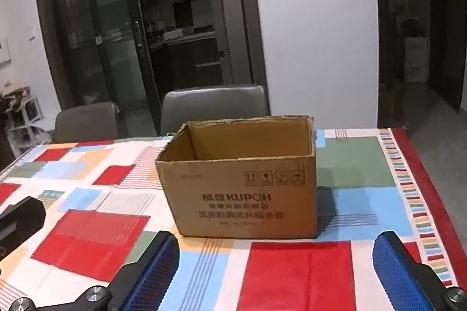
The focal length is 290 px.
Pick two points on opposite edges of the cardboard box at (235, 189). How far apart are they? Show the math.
Real size ≈ 20.6 cm
Edges: (234, 119), (237, 237)
Size in pixels = √((237 - 234)² + (237 - 119)²) = 118 px
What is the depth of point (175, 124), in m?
0.91
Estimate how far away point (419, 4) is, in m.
2.93
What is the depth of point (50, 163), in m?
0.80
